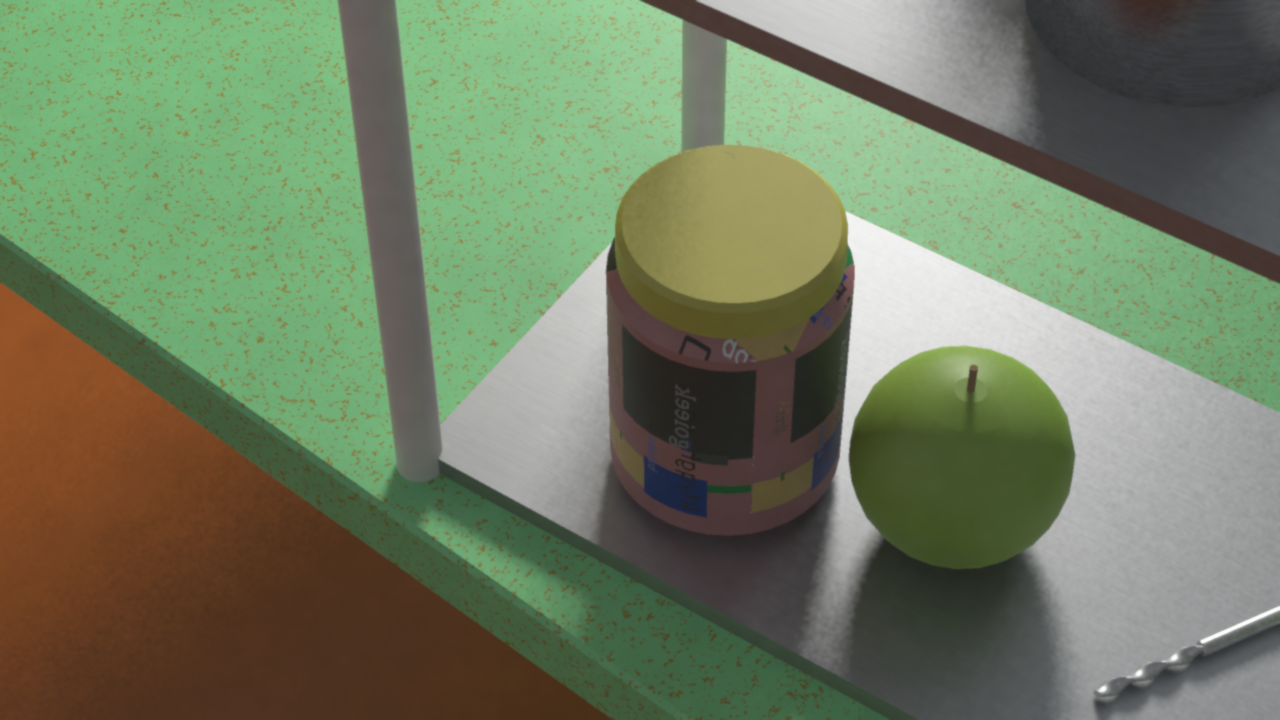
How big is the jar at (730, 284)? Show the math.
True size: about 12.2 cm
Edges: (730, 145), (730, 535)
Apparent size = 535 - 145 = 390 px
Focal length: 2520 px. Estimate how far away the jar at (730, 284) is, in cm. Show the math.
Distance = focal length * true size / apparent size = 2520 * 12.2 / 390 = 78.8 cm
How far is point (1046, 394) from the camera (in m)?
0.757
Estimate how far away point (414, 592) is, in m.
1.532
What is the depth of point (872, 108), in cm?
93.0
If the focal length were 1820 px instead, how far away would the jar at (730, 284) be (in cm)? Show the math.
Distance = focal length * true size / apparent size = 1820 * 12.2 / 390 = 56.9 cm
